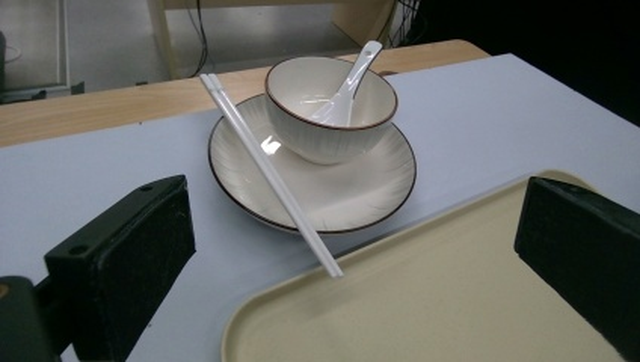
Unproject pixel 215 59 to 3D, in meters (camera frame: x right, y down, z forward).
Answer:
(-0.550, -0.638, 1.710)

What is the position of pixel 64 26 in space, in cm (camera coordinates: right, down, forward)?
(-136.2, -82.5, 173.0)

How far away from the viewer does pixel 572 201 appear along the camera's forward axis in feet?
0.243

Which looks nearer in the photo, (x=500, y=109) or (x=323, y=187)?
(x=323, y=187)

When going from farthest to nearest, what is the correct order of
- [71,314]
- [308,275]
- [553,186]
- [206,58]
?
[206,58], [308,275], [553,186], [71,314]

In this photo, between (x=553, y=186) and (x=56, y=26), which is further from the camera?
(x=56, y=26)

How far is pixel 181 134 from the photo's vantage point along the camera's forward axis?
0.323 meters

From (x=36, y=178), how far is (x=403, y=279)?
11.97 inches

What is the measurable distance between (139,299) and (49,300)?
1.5 centimetres

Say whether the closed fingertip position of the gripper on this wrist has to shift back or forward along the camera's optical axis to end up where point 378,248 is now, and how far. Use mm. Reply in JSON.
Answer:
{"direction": "forward", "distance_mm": 139}

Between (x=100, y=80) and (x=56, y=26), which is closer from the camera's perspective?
(x=100, y=80)

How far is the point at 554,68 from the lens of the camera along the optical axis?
3.082 feet

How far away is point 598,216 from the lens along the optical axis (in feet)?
0.223

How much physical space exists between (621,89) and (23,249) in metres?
1.150

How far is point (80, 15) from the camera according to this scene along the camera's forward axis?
1.832m

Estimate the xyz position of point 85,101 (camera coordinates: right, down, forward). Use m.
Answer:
(-0.266, -0.090, 0.369)

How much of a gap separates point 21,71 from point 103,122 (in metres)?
1.578

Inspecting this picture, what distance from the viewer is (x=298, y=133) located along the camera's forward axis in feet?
0.826

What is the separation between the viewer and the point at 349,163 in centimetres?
31.5

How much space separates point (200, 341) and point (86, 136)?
0.227m

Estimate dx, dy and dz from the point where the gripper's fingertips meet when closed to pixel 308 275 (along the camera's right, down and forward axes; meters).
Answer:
(-0.018, 0.063, 0.113)

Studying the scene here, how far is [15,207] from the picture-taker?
24.5 centimetres

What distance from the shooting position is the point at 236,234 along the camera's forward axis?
0.255 m

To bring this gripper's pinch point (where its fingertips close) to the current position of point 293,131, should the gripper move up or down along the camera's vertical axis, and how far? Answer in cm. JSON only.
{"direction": "up", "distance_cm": 4.0}

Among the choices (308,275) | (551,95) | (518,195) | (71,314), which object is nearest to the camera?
(71,314)

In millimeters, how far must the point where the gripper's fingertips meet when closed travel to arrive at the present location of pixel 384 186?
192

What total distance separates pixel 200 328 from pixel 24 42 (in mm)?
2069
